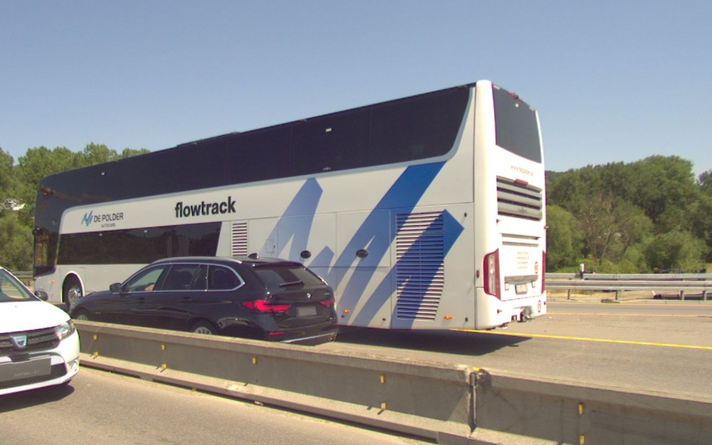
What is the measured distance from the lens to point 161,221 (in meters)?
12.5

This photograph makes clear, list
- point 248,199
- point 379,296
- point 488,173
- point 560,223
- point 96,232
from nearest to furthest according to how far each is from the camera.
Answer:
point 488,173, point 379,296, point 560,223, point 248,199, point 96,232

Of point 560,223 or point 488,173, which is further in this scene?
point 560,223

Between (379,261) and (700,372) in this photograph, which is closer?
(700,372)

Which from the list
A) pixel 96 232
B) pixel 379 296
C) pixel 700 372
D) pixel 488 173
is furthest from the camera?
pixel 96 232

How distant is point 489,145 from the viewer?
335 inches

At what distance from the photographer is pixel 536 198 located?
9.19 meters

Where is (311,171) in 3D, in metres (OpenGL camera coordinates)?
(-0.79, 0.87, -10.17)

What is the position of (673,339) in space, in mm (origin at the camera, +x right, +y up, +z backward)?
(5278, -1926, -10448)

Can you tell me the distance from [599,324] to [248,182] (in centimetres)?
782

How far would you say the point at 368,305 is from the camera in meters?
9.24

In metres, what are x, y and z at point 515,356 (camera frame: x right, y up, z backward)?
(2.24, -1.86, -8.50)

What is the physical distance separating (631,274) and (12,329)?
1946 centimetres

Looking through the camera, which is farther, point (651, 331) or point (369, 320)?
point (651, 331)

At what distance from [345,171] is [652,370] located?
514cm

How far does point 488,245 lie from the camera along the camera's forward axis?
840cm

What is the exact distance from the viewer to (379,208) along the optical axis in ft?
30.9

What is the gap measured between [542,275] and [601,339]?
81.4 inches

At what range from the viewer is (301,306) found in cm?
693

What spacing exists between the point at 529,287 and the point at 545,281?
913mm

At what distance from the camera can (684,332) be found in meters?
11.4

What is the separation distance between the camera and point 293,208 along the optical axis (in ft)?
34.1

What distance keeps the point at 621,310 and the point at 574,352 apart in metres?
8.70
